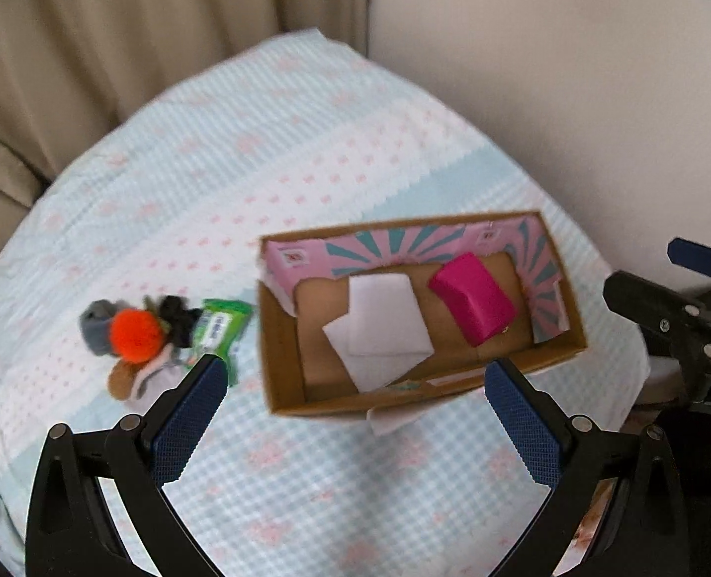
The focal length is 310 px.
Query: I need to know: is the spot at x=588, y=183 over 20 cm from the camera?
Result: yep
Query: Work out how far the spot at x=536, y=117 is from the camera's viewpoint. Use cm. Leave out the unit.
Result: 45.5
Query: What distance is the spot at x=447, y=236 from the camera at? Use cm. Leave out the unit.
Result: 32.5
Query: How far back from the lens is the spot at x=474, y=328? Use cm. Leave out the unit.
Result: 32.6
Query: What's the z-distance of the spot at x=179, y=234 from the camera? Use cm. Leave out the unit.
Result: 42.4
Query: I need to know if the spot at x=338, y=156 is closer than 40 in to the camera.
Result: yep
